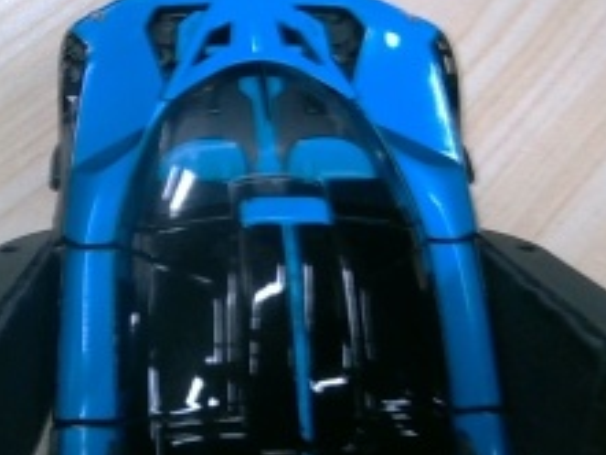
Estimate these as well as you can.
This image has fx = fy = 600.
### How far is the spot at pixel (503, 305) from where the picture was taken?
I'd say 0.083 m.

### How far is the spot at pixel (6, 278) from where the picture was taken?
I'd say 0.070 m.

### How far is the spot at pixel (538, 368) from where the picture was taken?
I'd say 0.078 m.

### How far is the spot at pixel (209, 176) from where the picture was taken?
I'd say 0.079 m.

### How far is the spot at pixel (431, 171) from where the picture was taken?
I'd say 0.086 m.

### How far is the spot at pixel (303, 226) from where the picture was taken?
I'd say 0.077 m.

